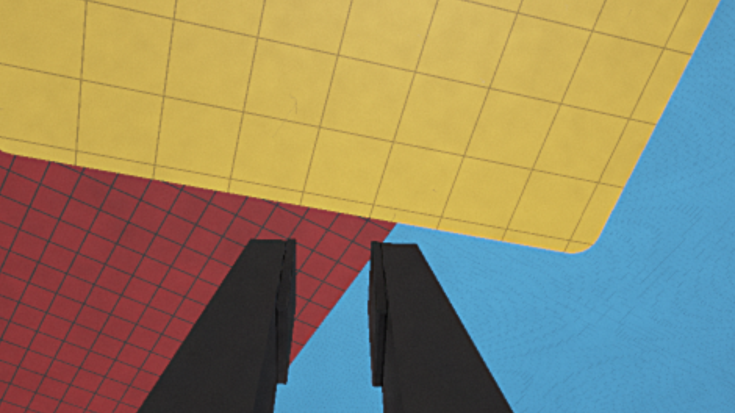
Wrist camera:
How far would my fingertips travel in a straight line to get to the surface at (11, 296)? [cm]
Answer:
roughly 41.7 centimeters
